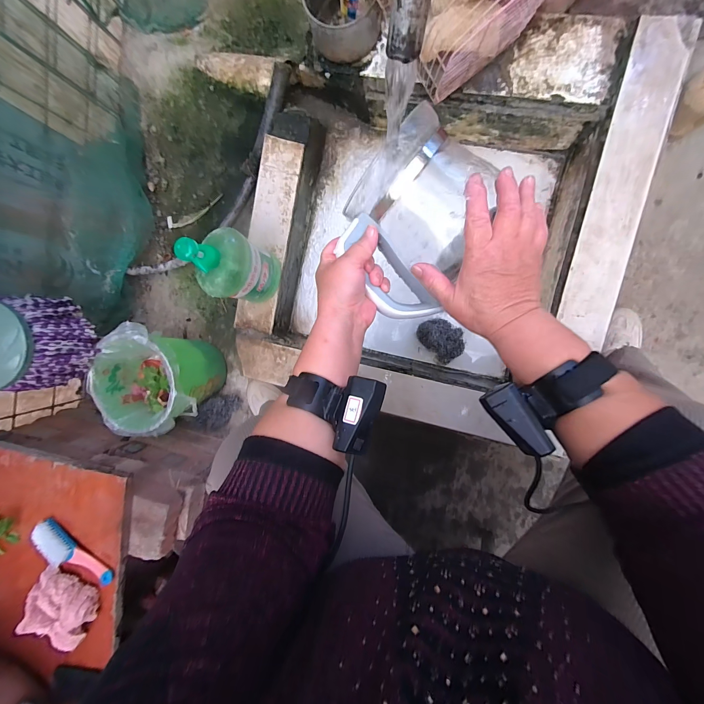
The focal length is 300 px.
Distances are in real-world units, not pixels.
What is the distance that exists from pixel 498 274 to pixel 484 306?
32 millimetres

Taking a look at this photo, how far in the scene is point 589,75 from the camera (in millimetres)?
549

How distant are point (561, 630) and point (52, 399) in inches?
41.84

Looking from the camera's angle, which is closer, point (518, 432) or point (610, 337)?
point (518, 432)

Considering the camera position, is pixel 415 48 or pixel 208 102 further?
pixel 208 102

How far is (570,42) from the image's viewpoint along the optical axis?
0.550 metres

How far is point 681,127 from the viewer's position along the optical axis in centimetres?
62.7

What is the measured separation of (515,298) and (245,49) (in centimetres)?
90.5

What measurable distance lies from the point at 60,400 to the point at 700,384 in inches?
60.63

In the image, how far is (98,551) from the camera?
52.2 cm

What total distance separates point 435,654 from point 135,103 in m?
1.164

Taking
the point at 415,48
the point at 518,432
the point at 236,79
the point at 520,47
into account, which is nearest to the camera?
the point at 415,48

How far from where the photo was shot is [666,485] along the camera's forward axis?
0.213 metres

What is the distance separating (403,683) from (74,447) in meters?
0.790

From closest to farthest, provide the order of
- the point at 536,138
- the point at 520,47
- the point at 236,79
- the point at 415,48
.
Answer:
the point at 415,48, the point at 520,47, the point at 536,138, the point at 236,79

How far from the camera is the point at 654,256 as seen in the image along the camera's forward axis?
2.221 feet

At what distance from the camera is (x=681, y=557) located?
0.194 m

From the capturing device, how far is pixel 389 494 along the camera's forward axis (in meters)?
0.759

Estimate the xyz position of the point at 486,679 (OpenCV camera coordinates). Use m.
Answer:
(0.072, 0.175, 0.162)

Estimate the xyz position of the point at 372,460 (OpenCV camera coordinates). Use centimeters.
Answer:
(5.2, 27.0, 75.4)

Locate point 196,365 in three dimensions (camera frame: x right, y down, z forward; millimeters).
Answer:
(-349, 30, 685)

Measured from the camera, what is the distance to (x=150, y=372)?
2.264 feet

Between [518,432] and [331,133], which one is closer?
[518,432]
